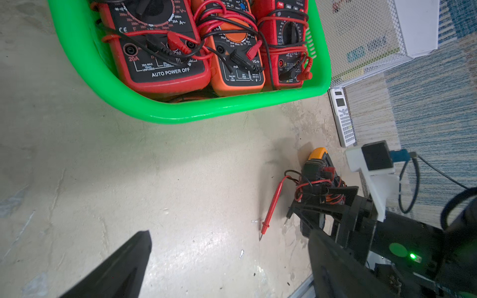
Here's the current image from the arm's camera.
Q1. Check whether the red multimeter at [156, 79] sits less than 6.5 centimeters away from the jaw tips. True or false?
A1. False.

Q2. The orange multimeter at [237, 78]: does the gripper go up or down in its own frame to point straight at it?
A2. Up.

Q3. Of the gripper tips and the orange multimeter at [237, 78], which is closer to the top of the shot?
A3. The orange multimeter at [237, 78].

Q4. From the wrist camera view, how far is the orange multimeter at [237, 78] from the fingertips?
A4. 16 centimeters.

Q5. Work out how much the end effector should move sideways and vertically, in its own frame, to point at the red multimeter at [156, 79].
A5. 7 centimeters to the left, then 7 centimeters up.

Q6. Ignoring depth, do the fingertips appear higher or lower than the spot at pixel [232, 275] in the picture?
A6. Higher.

